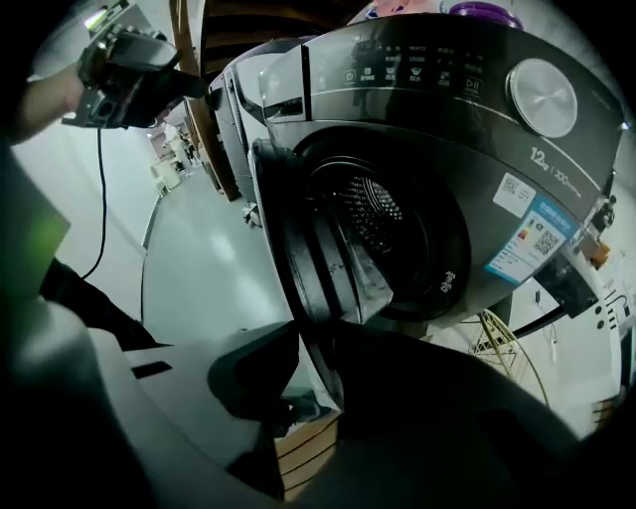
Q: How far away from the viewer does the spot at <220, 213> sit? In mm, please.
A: approx. 1399 mm
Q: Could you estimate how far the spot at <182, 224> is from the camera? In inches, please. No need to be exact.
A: approx. 56 in
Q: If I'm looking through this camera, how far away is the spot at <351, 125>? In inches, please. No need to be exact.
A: approx. 7 in
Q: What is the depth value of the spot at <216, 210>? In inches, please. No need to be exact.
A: approx. 57 in
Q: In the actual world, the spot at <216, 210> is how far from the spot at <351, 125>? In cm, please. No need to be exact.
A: approx. 177 cm
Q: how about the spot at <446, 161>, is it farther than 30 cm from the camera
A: no
